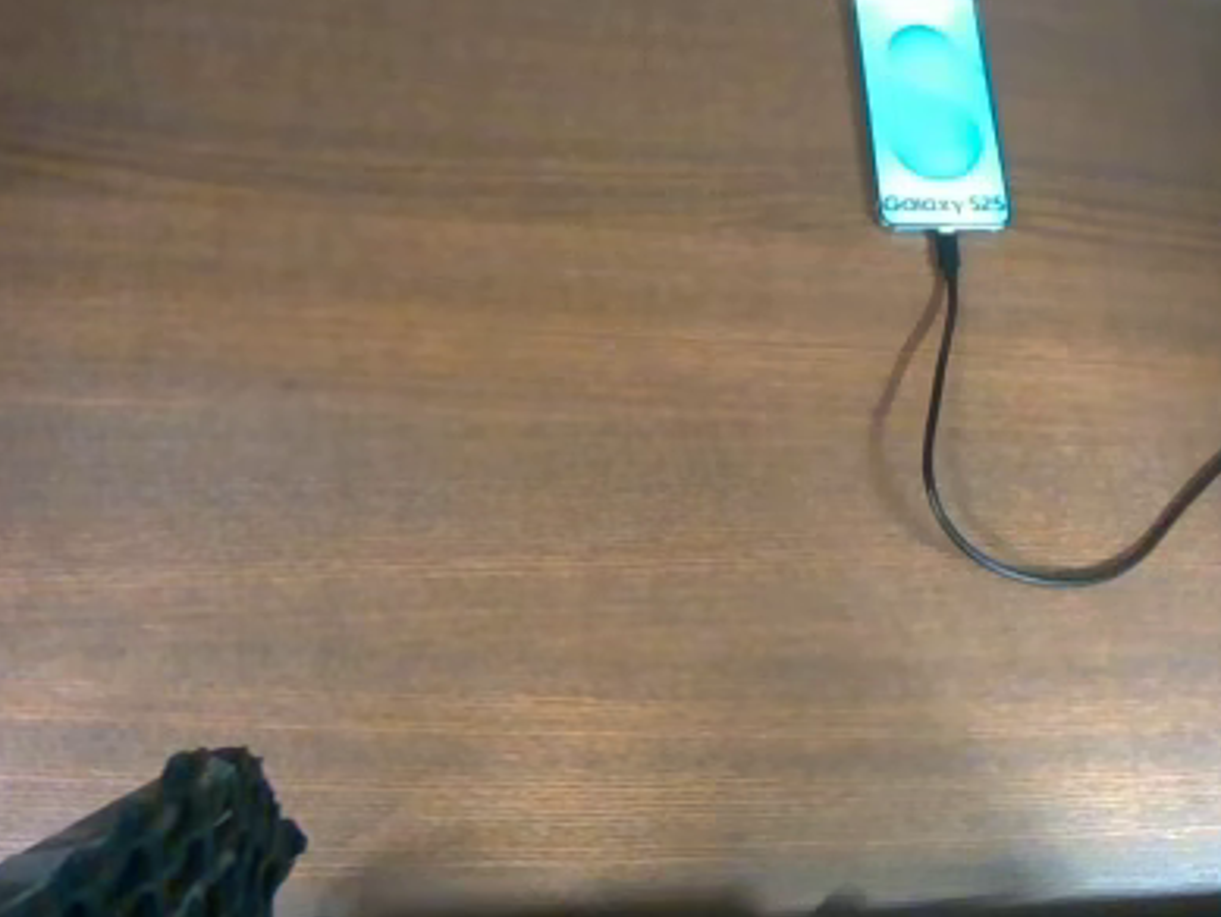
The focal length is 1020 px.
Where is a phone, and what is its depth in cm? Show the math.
Location: (930, 111)
Edge pixels: (868, 112), (990, 98)
Apparent size = sqrt((990 - 868)^2 + (112 - 98)^2) = 123 px
Actual size ≈ 6.8 cm
Distance = focal length * actual size / apparent size = 1020 * 6.8 / 123 = 56.4 cm
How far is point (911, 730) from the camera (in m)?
0.445
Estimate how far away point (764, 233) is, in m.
0.501
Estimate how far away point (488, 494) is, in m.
0.443
